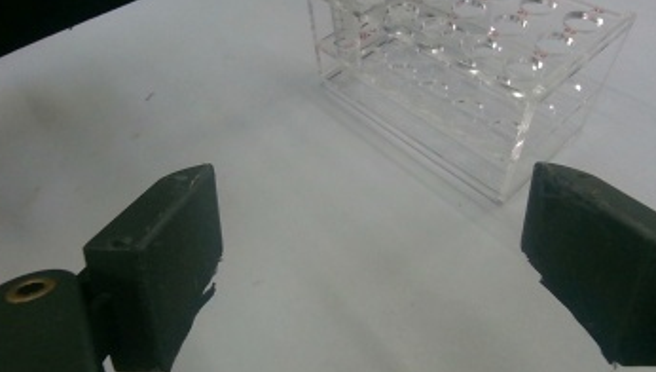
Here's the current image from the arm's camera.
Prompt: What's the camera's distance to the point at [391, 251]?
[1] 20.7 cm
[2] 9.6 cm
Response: 1

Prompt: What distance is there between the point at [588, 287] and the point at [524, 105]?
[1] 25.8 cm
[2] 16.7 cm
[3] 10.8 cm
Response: 3

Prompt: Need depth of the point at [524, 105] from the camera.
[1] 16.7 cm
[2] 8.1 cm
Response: 1

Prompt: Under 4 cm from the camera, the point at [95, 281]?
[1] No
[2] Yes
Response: 1

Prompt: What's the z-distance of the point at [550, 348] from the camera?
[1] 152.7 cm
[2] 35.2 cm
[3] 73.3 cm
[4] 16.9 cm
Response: 4

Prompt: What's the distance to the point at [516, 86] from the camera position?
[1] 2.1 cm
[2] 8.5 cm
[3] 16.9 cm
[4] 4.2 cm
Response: 3

